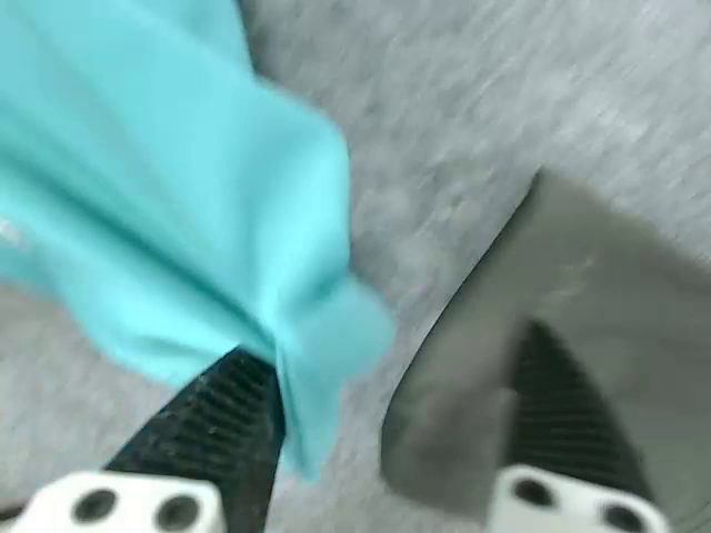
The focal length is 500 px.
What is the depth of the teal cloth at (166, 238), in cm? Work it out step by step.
Actual size ≈ 12.2 cm
Endpoints: (22, 238), (348, 238)
Size in the image = 348 − 22 = 326 px
Distance = focal length × actual size ÷ size in the image = 500 × 12.2 ÷ 326 = 18.7 cm
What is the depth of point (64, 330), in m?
0.220
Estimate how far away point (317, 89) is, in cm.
19.2
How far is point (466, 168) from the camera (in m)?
0.203
